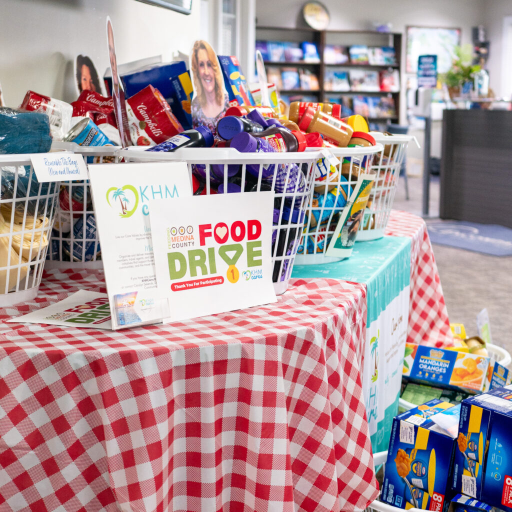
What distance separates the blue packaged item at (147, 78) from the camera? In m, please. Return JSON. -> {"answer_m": 2.56}
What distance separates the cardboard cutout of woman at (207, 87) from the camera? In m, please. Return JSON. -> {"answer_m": 2.26}
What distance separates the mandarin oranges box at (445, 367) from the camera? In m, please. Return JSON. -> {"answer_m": 3.04}
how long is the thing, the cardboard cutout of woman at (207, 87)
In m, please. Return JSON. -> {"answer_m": 0.24}
